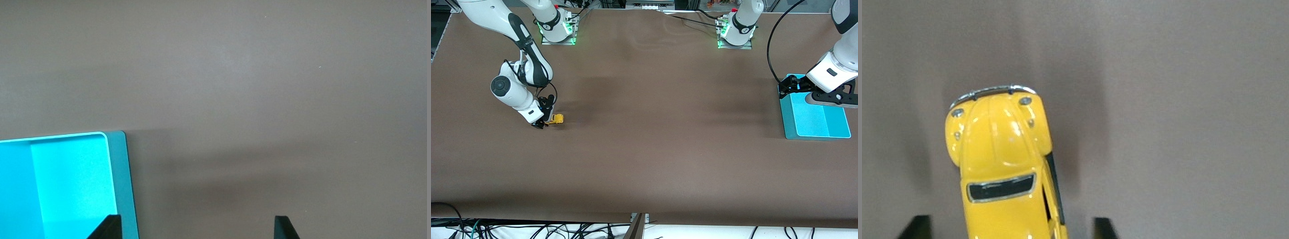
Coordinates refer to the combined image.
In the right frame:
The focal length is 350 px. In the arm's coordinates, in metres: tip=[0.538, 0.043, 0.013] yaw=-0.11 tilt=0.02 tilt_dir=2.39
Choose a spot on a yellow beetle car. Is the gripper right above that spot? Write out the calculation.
Yellow beetle car: at (1008, 197)
Where the gripper would land: (1015, 231)
Offset right in the picture ≈ -0.001 m
Offset up in the picture ≈ 0.023 m
Picture right, in the arm's axes = (cos(yaw), sin(yaw)) = (cos(-0.11), sin(-0.11)) = (0.994, -0.110)
Picture up, in the arm's axes = (-sin(yaw), cos(yaw)) = (0.110, 0.994)
Move = offset right * picture right + offset up * picture up = -0.001 * (0.994, -0.110) + 0.023 * (0.110, 0.994) = (0.002, 0.023) m
Goal = tip + move = (0.538, 0.043) + (0.002, 0.023) = (0.540, 0.066) m
Distance to move = sqrt(0.002^2 + 0.023^2) = 0.023 m
Lined up (within 0.02 m)? 0.023 >= 0.02, so no
